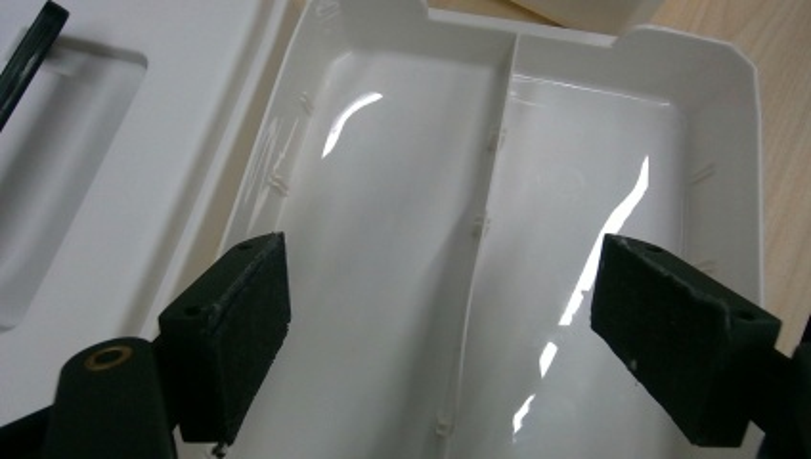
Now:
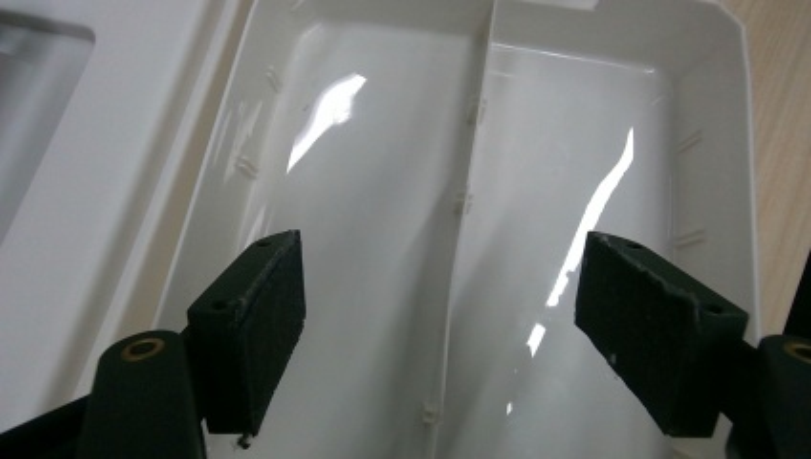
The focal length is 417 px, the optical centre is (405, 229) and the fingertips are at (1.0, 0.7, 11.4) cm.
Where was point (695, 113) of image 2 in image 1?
[708, 147]
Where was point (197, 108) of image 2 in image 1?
[236, 129]
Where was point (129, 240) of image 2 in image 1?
[169, 250]
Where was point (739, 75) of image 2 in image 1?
[751, 113]
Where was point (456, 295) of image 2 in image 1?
[471, 312]
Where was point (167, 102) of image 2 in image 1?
[210, 123]
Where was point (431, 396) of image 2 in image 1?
[445, 409]
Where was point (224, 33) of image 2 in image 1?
[263, 60]
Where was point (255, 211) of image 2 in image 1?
[284, 226]
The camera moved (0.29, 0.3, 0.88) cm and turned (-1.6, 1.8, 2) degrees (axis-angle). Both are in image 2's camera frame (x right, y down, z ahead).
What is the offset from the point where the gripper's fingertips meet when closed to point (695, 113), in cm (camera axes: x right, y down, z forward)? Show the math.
In image 1: (708, 147)
Lens distortion: small
With the camera's turn undone = (708, 147) rotated by (1.6, -1.8, -2) degrees = (687, 127)
Shift in y = 127 - 113 = 14 px
Pixels from centre = 127 - 229 = -102 px
Depth = (focal length * move down - pixels from centre * move ahead) / shift = (417 * 0.3 - (-102) * 0.88) / 14 = (125.1 - (-89.76)) / 14 = 214.86 / 14 = 15.3 cm
Right of the camera = (x - centre x) * depth / focal length = (695 - 405) * 15.3 / 417 = 10.6 cm
Down from the camera = (y - centre y) * depth / focal length = (113 - 229) * 15.3 / 417 = -4.3 cm
From the fingertips = (right, down, depth) - fingertips = (10.6, -4.3, 15.3) - (1.0, 0.7, 11.4) = (9.6, -5.0, 3.9) cm
Between the fingers? no
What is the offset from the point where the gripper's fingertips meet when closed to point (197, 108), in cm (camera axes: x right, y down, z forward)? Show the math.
In image 1: (236, 129)
Lens distortion: small
With the camera's turn undone = (236, 129) rotated by (1.6, -1.8, -2) degrees = (216, 121)
Shift in x = 216 - 197 = 19 px
Pixels from centre = 216 - 405 = -189 px
Depth = (focal length * move right - pixels from centre * move ahead) / shift = (417 * 0.29 - (-189) * 0.88) / 19 = (120.93 - (-166.32)) / 19 = 287.25 / 19 = 15.1 cm
Right of the camera = (x - centre x) * depth / focal length = (197 - 405) * 15.1 / 417 = -7.5 cm
Down from the camera = (y - centre y) * depth / focal length = (108 - 229) * 15.1 / 417 = -4.4 cm
From the fingertips = (right, down, depth) - fingertips = (-7.5, -4.4, 15.1) - (1.0, 0.7, 11.4) = (-8.5, -5.1, 3.7) cm
Between the fingers? no
